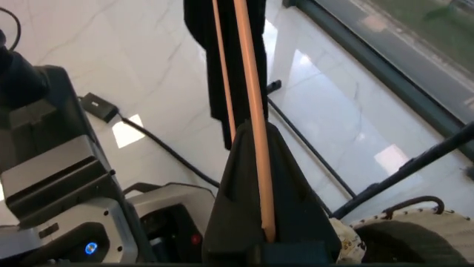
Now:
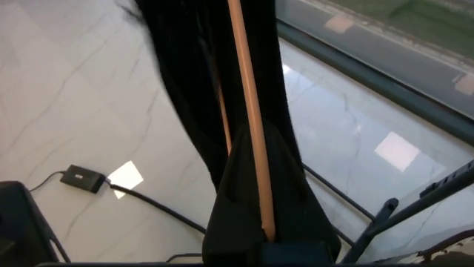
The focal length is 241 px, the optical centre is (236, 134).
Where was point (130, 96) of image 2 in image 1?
[154, 42]
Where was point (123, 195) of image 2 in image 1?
[132, 129]
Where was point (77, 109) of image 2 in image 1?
[102, 44]
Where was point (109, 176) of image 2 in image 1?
[121, 111]
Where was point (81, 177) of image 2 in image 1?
[97, 105]
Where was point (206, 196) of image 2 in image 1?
[205, 146]
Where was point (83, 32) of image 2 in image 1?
out of view
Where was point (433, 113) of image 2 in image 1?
[435, 117]
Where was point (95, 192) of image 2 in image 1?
[107, 121]
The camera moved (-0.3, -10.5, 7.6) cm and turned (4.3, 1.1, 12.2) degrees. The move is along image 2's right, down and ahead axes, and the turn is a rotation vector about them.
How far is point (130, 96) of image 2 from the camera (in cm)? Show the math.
Match in image 1: (154, 42)
Lens distortion: small
With the camera's turn undone = (154, 42) rotated by (-4.3, -1.1, -12.2) degrees = (135, 81)
Shift in y = 81 - 96 = -15 px
Pixels from centre = 81 - 134 = -53 px
Depth = (focal length * move down - pixels from centre * move ahead) / shift = (241 * (-10.5) - (-53) * 7.6) / (-15) = (-2530.5 - (-402.8)) / (-15) = -2127.7 / (-15) = 141.8 cm
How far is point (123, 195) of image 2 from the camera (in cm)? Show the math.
Match in image 1: (132, 129)
Lens distortion: small
With the camera's turn undone = (132, 129) rotated by (-4.3, -1.1, -12.2) degrees = (129, 170)
Shift in y = 170 - 195 = -25 px
Pixels from centre = 170 - 134 = 36 px
Depth = (focal length * move down - pixels from centre * move ahead) / shift = (241 * (-10.5) - 36 * 7.6) / (-25) = (-2530.5 - 273.6) / (-25) = -2804.1 / (-25) = 112.2 cm
